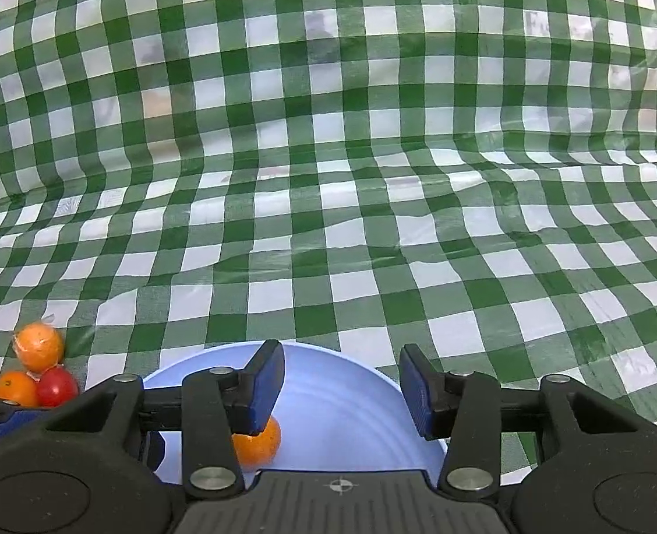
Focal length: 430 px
the plate located at x=346, y=400 z distance from camera: 0.240 meters
the surface at x=626, y=340 distance from the plate located at x=346, y=400: 0.203 meters
the surface at x=626, y=340 distance from lens: 0.255 meters
farther item, the surface at x=215, y=338 vs the surface at x=410, y=165: the surface at x=410, y=165
